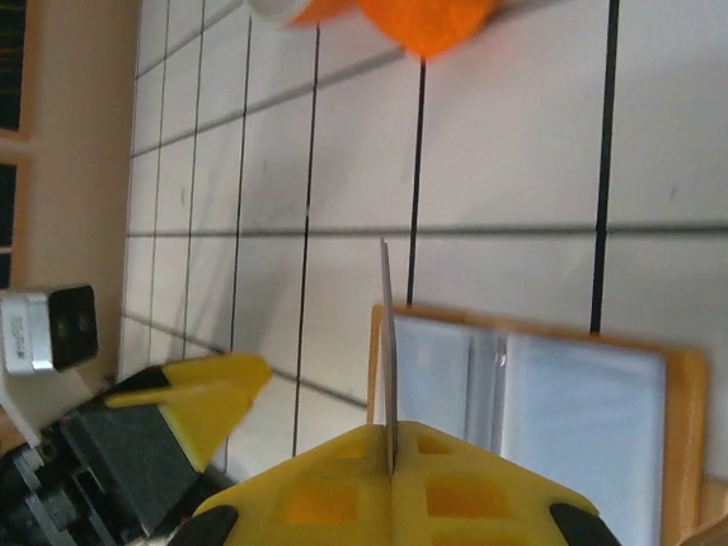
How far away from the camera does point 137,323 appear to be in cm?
60.3

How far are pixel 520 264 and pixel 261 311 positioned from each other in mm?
223

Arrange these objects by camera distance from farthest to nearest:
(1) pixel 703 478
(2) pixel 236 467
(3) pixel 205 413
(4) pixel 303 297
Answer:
(2) pixel 236 467 > (4) pixel 303 297 > (3) pixel 205 413 > (1) pixel 703 478

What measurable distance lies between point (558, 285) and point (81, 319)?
0.239 m

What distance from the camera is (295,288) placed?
0.348 metres

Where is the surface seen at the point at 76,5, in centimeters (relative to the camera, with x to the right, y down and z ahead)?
(-38.0, -35.5, 66.6)

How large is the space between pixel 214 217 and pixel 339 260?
0.188 m

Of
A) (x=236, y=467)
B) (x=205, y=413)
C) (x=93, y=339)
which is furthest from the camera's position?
(x=236, y=467)

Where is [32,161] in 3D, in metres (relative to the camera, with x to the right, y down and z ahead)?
(-0.424, -0.142, 0.647)

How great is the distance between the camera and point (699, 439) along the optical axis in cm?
15.7

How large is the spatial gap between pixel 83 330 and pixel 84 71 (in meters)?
0.553

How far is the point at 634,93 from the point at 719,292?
0.078 metres

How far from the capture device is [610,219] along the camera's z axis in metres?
0.186

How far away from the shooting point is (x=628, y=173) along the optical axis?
0.182 meters

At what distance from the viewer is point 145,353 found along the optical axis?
58.0 centimetres

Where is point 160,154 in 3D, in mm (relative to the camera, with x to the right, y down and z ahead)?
(-227, -133, 564)

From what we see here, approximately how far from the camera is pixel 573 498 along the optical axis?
6.3 centimetres

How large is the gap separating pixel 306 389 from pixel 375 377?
70 millimetres

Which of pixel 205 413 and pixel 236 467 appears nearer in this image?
pixel 205 413

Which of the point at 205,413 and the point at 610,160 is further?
the point at 205,413

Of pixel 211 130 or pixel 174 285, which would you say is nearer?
pixel 211 130

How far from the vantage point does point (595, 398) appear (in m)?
0.181

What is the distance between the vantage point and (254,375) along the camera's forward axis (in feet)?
0.958
